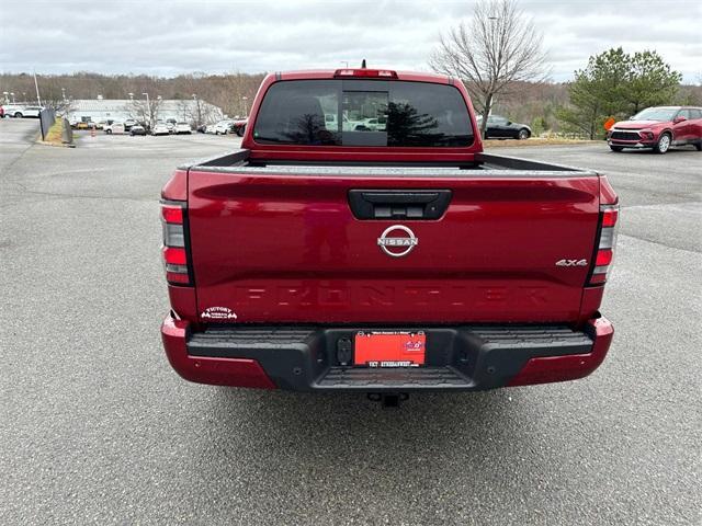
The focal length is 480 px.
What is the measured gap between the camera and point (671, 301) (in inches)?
191

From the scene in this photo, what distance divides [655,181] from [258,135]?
1329 cm

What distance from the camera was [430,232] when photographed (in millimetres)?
2105

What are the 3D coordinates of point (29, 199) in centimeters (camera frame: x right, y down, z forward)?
(-691, -135, 1027)

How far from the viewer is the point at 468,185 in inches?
81.5

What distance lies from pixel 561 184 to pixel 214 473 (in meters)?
2.18

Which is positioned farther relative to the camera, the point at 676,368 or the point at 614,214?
the point at 676,368

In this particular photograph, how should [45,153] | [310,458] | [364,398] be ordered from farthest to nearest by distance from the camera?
[45,153] > [364,398] > [310,458]

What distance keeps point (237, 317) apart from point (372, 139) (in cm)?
201

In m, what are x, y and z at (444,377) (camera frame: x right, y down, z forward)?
(0.44, 0.54, 2.27)

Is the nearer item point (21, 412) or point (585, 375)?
point (585, 375)

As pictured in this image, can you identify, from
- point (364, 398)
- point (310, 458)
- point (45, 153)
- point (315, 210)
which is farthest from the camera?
point (45, 153)

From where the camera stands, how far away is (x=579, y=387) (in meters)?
3.30

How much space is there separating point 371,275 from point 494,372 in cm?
72

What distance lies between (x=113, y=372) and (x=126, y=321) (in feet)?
3.10

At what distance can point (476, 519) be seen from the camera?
2184 millimetres

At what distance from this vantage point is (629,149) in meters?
22.0

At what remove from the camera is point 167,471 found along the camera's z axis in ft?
8.04

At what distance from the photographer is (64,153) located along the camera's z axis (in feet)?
73.5

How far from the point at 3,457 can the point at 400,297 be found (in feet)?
7.44

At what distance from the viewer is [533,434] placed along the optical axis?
2.79 m

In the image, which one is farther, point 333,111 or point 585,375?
point 333,111

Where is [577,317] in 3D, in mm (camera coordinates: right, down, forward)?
(1086, 260, 2295)
